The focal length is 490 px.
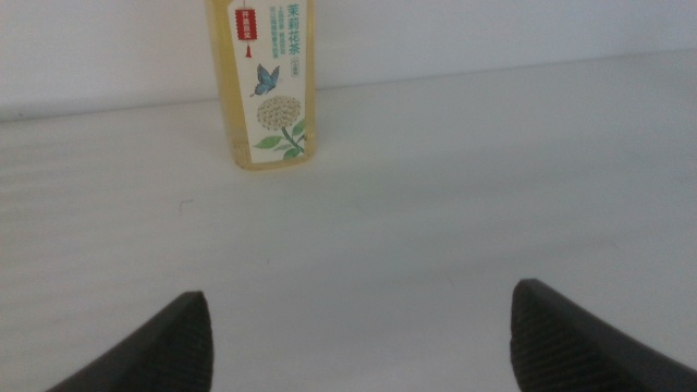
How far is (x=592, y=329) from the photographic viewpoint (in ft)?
0.30

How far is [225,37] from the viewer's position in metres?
0.28

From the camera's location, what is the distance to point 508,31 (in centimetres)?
47.6

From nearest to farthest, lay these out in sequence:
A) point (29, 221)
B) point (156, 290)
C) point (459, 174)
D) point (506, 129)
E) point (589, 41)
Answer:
point (156, 290), point (29, 221), point (459, 174), point (506, 129), point (589, 41)

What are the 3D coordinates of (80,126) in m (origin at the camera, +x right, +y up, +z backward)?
(-0.222, 0.057, -0.409)

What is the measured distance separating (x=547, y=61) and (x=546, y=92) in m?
0.05

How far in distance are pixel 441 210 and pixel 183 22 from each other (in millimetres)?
244

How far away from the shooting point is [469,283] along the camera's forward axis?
0.31 m

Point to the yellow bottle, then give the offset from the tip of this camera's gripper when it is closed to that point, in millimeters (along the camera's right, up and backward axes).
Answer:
(267, 81), offset (-56, 103, -190)

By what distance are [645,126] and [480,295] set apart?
0.28 meters

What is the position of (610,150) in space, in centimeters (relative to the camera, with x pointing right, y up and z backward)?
(22.2, 3.8, -42.3)

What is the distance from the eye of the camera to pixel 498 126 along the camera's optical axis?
0.44 m

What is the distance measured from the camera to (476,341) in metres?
0.27

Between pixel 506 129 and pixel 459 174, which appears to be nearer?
pixel 459 174

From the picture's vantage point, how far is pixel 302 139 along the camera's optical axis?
36.4cm

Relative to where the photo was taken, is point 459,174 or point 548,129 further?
point 548,129

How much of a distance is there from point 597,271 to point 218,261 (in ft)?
0.79

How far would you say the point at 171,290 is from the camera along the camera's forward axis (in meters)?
0.29
